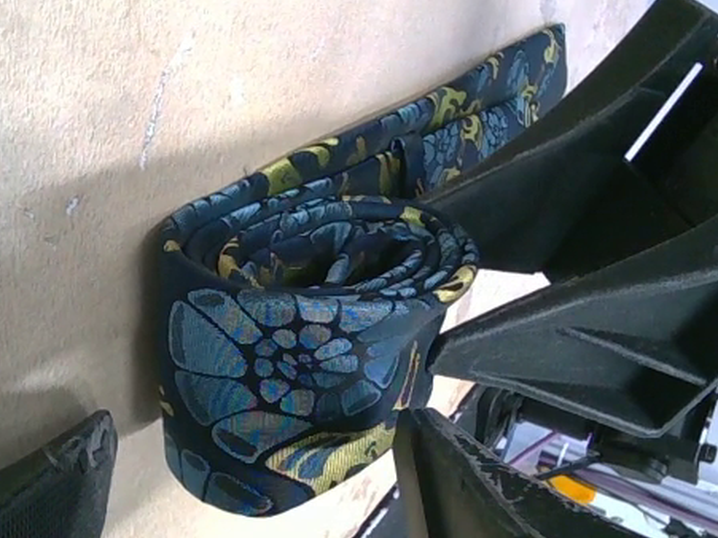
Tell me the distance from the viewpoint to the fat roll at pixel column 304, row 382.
139 millimeters.
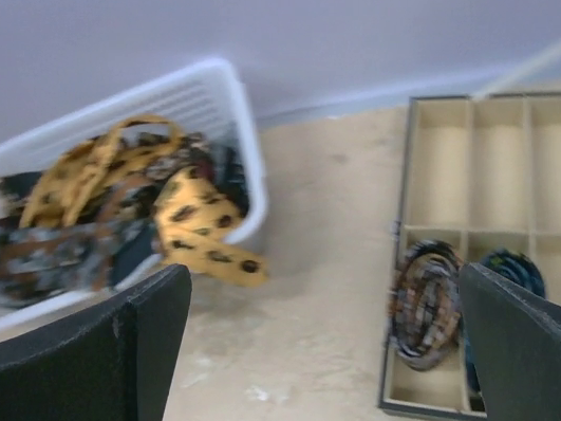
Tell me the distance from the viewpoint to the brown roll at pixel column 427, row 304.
387 millimeters.
